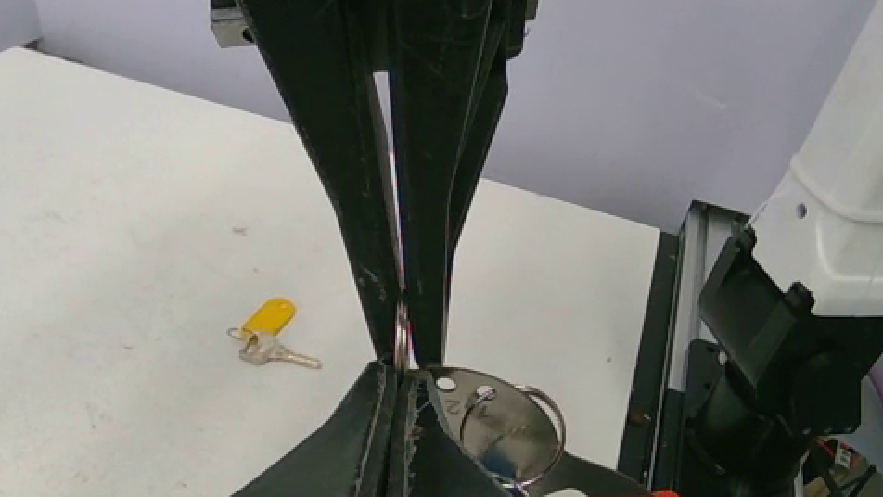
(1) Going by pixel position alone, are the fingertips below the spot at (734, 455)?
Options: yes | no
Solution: no
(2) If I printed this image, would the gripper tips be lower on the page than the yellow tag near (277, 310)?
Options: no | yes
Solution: yes
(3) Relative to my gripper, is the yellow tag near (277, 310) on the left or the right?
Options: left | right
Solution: left
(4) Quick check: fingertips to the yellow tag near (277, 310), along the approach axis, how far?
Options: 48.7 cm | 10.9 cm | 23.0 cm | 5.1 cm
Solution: 23.0 cm
